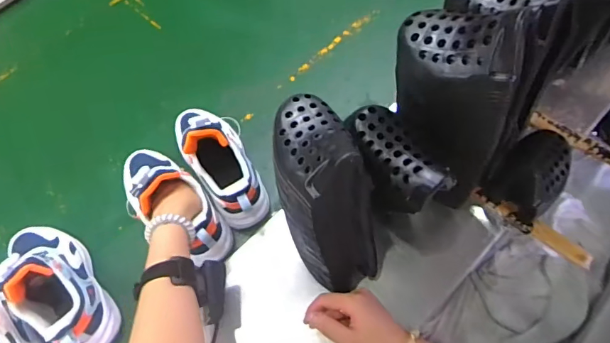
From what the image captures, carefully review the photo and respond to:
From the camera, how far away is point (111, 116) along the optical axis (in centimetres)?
76.6

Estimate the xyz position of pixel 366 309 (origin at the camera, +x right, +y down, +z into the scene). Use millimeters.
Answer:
(66, 149, 472)

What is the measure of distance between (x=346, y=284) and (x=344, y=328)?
0.051 meters

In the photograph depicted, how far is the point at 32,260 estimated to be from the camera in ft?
1.705

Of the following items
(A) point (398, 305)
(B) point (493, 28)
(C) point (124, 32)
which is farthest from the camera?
(C) point (124, 32)

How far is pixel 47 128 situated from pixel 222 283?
492mm

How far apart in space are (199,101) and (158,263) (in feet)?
1.199

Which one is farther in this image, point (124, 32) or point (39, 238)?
point (124, 32)

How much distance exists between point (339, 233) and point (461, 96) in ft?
0.603

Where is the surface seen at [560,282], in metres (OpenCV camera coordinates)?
(0.540, 0.234, 0.940)

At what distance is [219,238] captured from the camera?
59.2 centimetres

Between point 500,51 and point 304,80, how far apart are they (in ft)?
1.370

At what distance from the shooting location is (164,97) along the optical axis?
775mm

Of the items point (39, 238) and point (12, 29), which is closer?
point (39, 238)

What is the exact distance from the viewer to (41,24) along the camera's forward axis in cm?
89.5

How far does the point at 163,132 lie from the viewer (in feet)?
2.383

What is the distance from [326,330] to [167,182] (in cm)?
28.2

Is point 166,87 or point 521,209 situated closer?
point 521,209

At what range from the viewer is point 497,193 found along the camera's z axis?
1.893ft

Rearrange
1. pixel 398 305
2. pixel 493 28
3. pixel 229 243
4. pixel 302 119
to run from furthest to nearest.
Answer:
pixel 229 243, pixel 398 305, pixel 302 119, pixel 493 28

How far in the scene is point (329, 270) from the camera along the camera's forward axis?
48.7cm

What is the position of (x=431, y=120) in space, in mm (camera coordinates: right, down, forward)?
(140, -57, 487)

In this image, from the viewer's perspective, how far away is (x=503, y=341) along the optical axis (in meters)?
0.961
